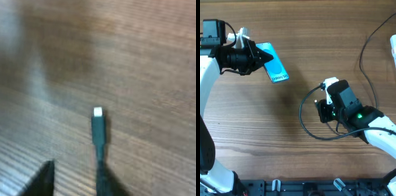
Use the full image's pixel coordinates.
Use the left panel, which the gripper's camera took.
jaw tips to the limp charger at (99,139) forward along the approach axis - 2.2 in
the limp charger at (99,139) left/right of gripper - right
